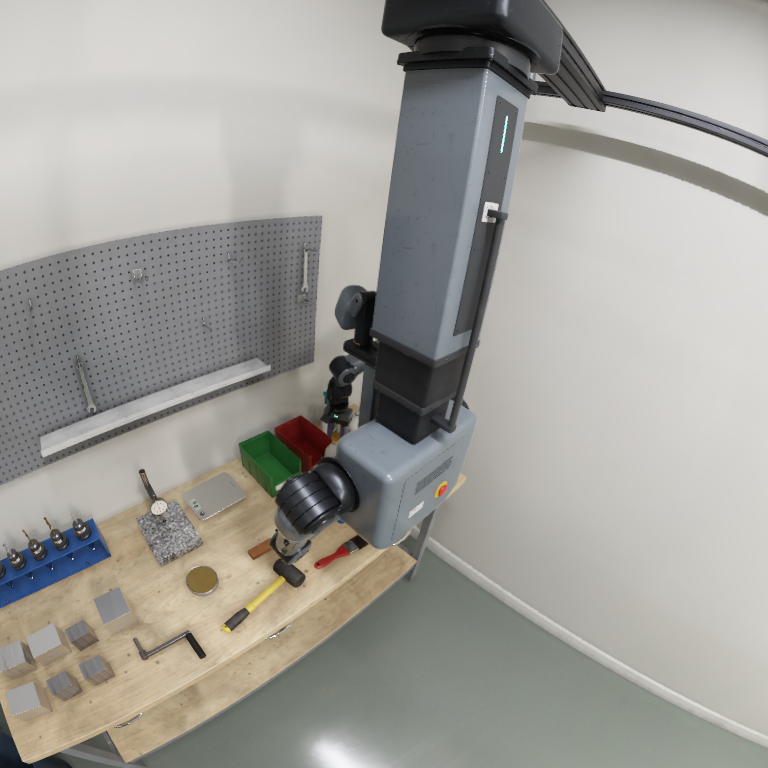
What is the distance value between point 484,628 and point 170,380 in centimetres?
201.5

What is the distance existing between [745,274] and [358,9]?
1.62 meters

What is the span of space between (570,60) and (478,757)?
254.7 centimetres

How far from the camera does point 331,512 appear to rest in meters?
0.70

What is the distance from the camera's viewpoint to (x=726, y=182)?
2.427 feet

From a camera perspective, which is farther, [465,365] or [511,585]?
[511,585]

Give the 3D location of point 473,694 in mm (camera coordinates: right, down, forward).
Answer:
(457, 1584, 1473)

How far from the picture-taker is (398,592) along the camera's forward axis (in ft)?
6.57

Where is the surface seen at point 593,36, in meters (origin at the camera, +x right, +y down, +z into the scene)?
(0.737, -1.223, 0.806)

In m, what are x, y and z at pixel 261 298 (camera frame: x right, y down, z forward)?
(-0.432, -0.302, 1.286)

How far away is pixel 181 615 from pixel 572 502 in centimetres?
158.9

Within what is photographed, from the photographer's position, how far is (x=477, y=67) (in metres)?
0.39

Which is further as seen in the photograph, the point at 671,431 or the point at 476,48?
the point at 671,431

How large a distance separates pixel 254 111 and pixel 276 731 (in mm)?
2470

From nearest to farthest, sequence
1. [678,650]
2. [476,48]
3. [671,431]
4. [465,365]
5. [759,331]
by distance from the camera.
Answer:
1. [476,48]
2. [465,365]
3. [759,331]
4. [671,431]
5. [678,650]

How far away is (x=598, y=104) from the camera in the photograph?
2.511ft

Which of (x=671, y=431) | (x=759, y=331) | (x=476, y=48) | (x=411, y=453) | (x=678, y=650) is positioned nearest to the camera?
(x=476, y=48)

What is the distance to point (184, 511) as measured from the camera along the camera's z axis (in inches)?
49.55

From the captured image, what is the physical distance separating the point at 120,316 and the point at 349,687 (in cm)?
187.5

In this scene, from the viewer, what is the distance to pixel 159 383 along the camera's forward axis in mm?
1113

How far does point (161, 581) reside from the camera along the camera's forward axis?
99.3 centimetres

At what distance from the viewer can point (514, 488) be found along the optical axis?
171.9 centimetres

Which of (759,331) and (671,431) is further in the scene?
(671,431)
